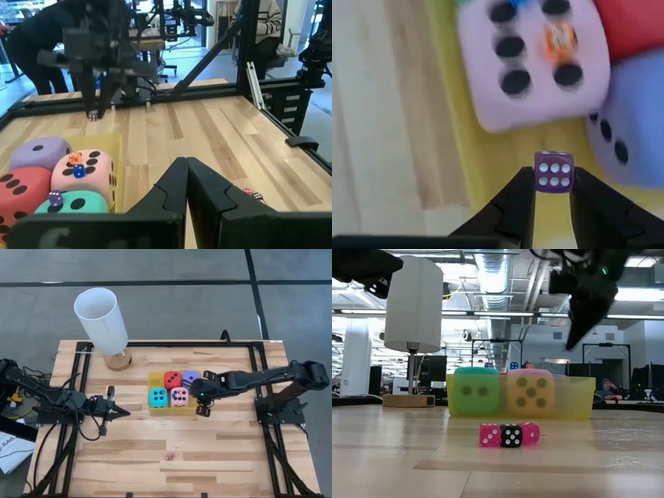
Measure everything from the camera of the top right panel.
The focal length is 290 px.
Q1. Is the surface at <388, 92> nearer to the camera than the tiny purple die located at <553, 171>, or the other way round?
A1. the tiny purple die located at <553, 171>

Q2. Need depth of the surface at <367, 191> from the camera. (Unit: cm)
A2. 22.4 cm

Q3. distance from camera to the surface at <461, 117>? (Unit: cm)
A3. 23.2 cm

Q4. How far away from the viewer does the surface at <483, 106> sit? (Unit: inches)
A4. 6.3 in

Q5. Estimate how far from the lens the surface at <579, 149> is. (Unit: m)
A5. 0.233 m

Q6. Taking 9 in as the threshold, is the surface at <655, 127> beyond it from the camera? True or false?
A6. false

